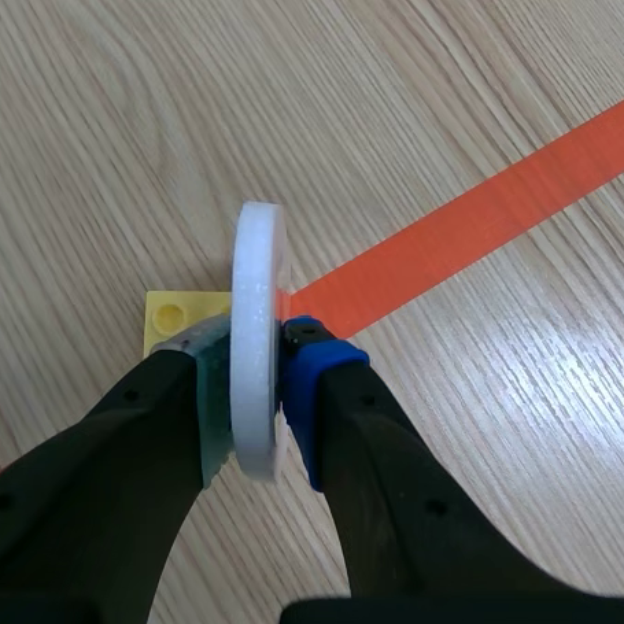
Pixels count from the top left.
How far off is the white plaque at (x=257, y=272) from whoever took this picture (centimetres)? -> 9.6
